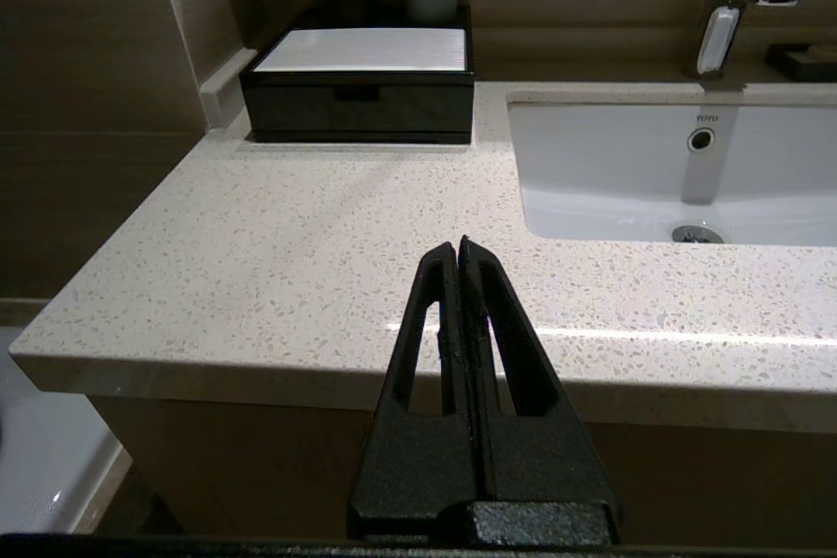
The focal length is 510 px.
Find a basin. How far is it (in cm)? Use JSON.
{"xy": [617, 155], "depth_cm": 62.3}
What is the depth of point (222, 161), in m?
0.473
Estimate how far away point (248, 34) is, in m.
0.611
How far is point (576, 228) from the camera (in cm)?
61.9
